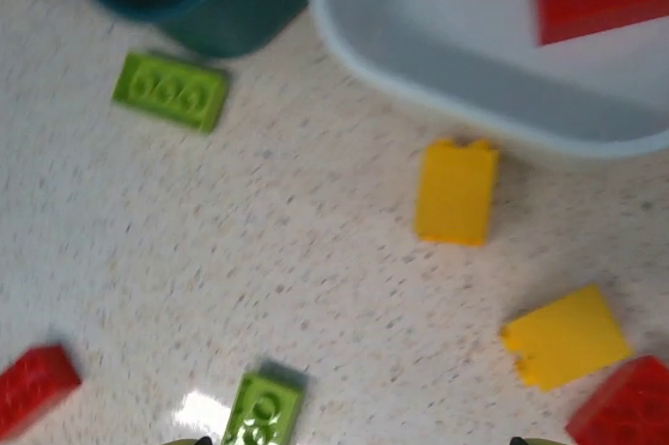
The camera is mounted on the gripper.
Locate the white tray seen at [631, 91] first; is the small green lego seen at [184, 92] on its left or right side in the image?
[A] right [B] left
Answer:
[B]
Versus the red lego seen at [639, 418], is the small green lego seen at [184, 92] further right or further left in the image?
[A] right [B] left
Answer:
[B]
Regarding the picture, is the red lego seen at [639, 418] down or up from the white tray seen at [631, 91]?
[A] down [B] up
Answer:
[A]
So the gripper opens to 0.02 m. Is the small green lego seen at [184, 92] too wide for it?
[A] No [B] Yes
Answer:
[B]
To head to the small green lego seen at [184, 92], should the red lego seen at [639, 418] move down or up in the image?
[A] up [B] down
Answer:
[A]
